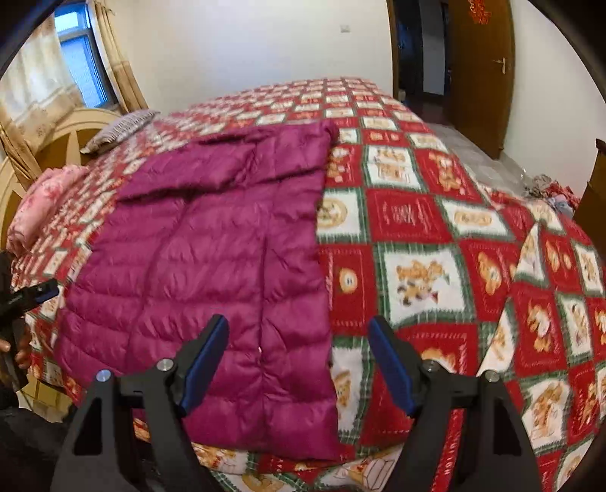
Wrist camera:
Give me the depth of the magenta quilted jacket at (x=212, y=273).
238 millimetres.
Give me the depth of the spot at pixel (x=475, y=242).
210 millimetres.
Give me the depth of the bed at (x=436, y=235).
227 millimetres.
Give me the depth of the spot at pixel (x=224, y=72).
1551 millimetres.
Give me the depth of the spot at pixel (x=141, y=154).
626 millimetres.
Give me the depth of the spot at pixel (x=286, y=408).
154 millimetres.
